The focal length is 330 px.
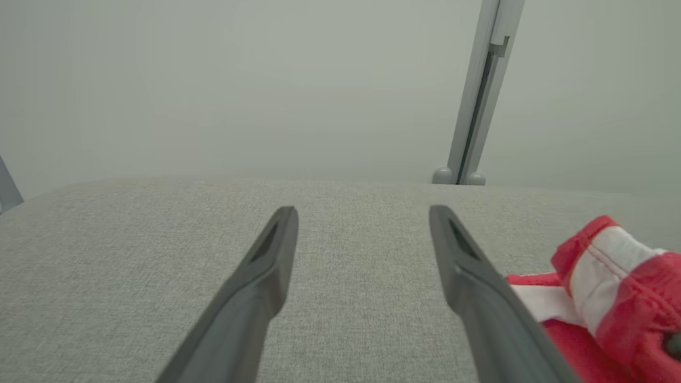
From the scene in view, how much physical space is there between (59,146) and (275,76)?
0.49m

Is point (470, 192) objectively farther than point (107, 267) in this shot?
Yes

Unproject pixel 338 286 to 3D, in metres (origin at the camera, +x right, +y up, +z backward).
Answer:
(0.000, -0.065, -0.230)

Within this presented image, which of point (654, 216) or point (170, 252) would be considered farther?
point (654, 216)

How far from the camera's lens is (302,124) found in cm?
66.9

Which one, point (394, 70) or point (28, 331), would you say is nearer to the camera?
point (28, 331)

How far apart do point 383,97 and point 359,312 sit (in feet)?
1.63

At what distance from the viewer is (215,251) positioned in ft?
0.88

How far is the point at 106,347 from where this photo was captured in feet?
0.64

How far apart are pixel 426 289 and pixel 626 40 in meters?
0.63

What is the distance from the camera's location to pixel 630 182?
0.66 meters

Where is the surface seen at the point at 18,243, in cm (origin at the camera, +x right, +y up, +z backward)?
(-26.6, -4.3, -28.9)

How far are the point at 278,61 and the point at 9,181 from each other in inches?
26.86

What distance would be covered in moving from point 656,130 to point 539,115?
0.25 meters

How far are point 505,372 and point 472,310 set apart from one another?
1.5 centimetres

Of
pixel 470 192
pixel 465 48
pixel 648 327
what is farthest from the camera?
pixel 465 48

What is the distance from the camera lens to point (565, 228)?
0.29 metres

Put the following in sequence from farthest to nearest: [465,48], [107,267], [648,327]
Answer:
1. [465,48]
2. [107,267]
3. [648,327]

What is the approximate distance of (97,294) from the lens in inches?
9.10

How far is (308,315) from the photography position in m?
0.21

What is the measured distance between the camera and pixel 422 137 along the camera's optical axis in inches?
26.17

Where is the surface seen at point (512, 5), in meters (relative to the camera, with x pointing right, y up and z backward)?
(0.289, 0.314, -0.523)

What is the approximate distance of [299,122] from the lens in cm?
66.8
